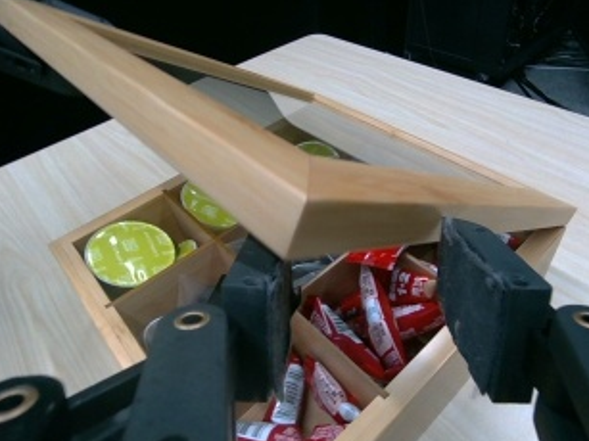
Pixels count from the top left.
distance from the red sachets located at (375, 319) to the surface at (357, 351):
1.8 centimeters
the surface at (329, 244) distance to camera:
8.2 centimeters
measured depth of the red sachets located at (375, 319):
20.7 centimeters
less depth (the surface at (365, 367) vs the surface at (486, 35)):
The surface at (365, 367)
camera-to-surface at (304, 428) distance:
23.8 centimeters
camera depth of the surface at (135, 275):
26.8 centimeters
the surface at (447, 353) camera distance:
18.6 centimeters
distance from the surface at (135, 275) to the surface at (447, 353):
19.0 centimeters
